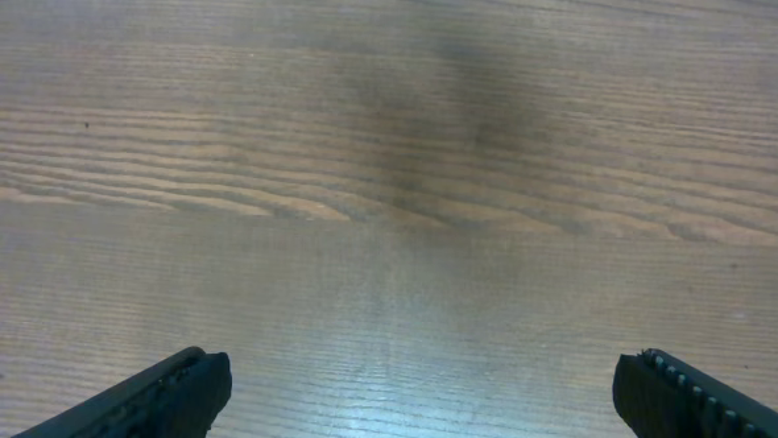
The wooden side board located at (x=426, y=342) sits 0.220 m from the gripper's fingertips.
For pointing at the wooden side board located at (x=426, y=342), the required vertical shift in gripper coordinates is down.
